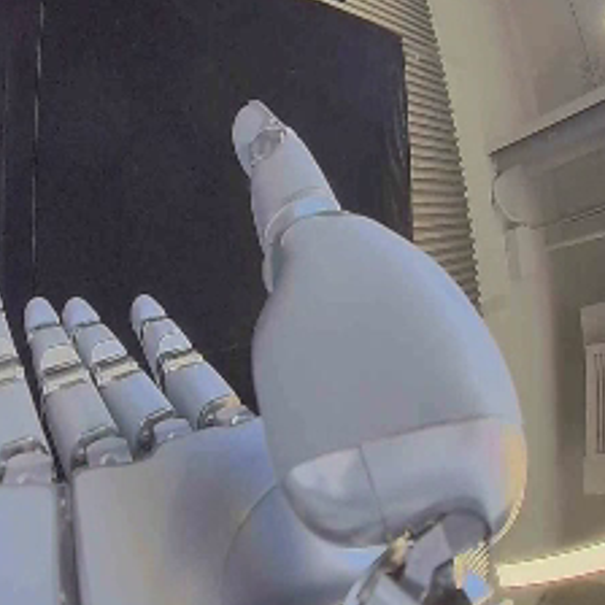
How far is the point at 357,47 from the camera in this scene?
971 mm

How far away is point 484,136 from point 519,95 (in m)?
0.706

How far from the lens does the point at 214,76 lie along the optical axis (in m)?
0.724

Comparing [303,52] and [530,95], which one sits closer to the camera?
[303,52]

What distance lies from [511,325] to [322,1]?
5.053ft

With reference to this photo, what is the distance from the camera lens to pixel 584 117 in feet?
4.641

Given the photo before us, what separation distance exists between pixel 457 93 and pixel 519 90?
89.8cm

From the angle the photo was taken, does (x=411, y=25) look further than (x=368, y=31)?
Yes

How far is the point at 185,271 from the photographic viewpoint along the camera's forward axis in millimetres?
702

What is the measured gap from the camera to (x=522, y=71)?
82.91 inches

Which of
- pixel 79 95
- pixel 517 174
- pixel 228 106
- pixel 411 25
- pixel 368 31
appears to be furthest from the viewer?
pixel 517 174

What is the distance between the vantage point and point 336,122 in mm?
920

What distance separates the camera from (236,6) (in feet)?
2.457

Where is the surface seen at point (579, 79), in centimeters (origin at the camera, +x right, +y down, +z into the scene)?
(189.6, -106.2, 186.0)

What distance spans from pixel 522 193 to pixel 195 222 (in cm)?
192.2

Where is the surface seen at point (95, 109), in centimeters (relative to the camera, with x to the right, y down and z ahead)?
(-40.1, -28.8, 58.7)

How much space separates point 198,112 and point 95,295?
372mm

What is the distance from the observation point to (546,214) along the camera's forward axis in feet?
6.771

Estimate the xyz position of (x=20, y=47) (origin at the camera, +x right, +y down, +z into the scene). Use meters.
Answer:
(-0.549, -0.375, 0.492)

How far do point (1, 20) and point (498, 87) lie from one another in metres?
2.335

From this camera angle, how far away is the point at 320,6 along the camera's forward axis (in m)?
0.895

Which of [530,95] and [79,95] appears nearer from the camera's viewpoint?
[79,95]

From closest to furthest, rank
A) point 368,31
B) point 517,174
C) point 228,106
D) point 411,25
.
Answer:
point 228,106
point 368,31
point 411,25
point 517,174
